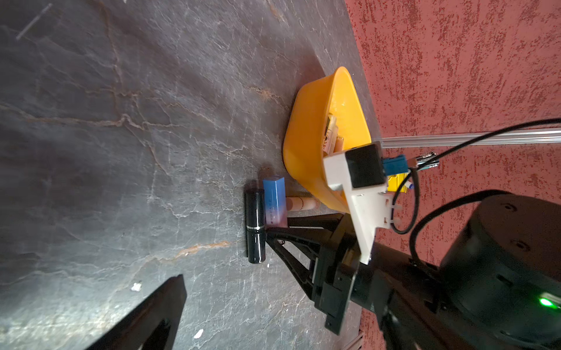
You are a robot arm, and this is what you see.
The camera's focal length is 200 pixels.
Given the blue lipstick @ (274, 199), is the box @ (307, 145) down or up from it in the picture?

up

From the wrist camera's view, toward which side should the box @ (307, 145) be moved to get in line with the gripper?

left

